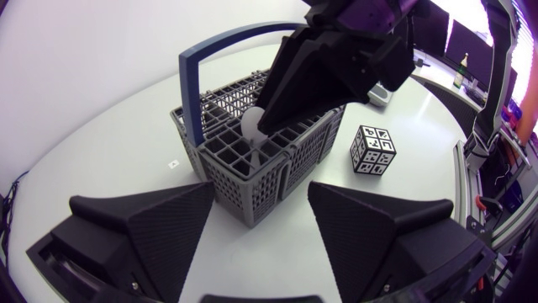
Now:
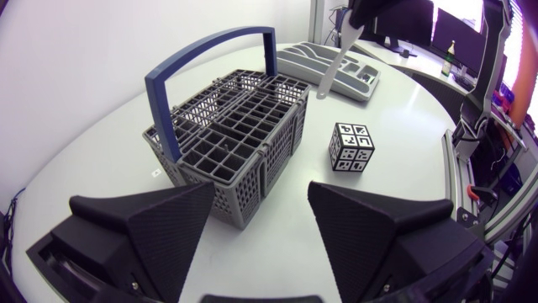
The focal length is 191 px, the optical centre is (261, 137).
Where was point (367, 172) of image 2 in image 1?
[386, 175]
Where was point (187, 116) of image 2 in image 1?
[220, 103]
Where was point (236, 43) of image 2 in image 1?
[255, 39]
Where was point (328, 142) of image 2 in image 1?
[350, 143]
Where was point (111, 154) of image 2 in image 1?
[124, 141]
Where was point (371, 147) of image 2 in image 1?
[393, 152]
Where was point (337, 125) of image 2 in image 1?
[361, 128]
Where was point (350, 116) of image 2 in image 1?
[369, 120]
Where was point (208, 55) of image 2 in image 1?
[227, 49]
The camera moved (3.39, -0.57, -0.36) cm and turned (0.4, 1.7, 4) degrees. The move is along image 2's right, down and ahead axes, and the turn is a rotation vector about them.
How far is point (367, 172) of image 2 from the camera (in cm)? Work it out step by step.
In image 1: (386, 175)
Lens distortion: too large to triangulate
Estimated depth ~ 30.4 cm
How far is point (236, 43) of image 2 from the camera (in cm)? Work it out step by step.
In image 1: (255, 39)
Lens distortion: too large to triangulate
Estimated depth ~ 82.4 cm
